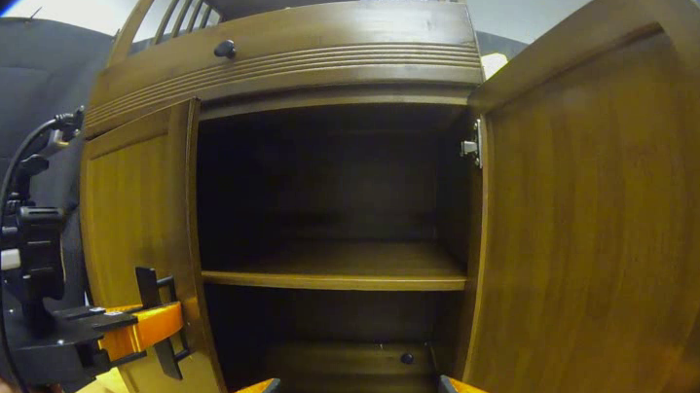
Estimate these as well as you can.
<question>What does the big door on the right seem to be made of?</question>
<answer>Brown wood</answer>
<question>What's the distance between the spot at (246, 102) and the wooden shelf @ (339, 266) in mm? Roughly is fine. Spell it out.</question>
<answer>two hundred forty-five millimetres</answer>
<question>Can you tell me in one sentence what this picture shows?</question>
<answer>It shows a brown cabinet with its right door swung open onto dark, mostly empty shelves, with black and orange gripper parts in the foreground.</answer>
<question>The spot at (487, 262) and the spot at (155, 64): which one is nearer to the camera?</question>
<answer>the spot at (487, 262)</answer>
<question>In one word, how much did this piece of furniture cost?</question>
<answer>Unknown</answer>
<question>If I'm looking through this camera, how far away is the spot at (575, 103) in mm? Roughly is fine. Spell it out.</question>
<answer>one hundred twenty-seven millimetres</answer>
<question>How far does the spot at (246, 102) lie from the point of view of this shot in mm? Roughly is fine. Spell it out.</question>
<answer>three hundred twenty-three millimetres</answer>
